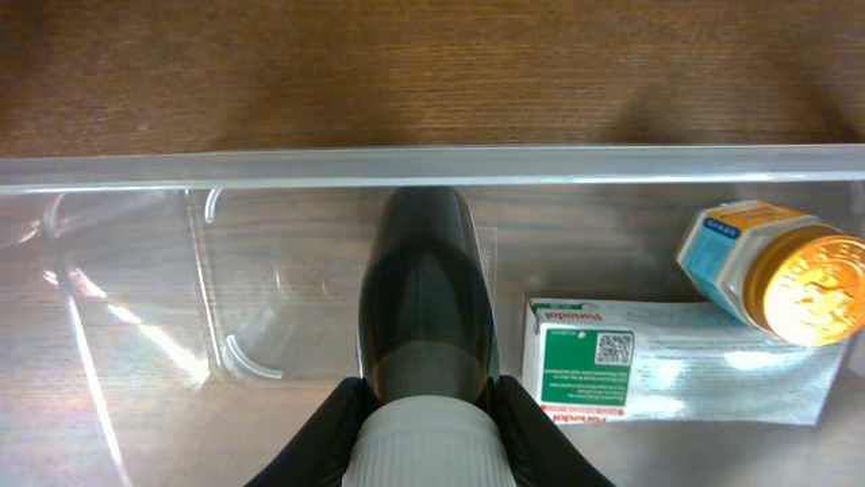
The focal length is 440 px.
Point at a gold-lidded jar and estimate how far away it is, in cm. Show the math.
Pixel: (803, 290)
Edge pixels: (803, 226), (803, 345)
Span in pixels = 345 − 226 = 119 px
Real span ≈ 4.1 cm
Distance = focal length × real span ÷ span in pixels = 440 × 4.1 ÷ 119 = 15.2 cm
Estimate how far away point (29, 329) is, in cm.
20.4
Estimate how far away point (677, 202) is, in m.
0.19
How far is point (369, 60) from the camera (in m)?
0.17
